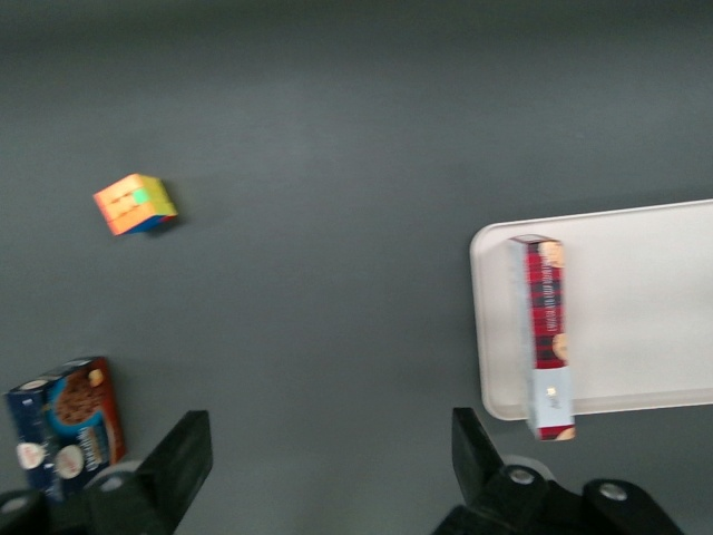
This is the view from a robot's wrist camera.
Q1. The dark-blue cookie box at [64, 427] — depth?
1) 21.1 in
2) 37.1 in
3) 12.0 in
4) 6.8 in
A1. 1) 21.1 in

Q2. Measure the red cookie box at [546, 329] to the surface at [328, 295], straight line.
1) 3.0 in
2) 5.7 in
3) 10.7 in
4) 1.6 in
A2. 3) 10.7 in

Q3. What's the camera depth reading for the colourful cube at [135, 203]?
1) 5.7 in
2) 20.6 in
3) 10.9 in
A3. 2) 20.6 in

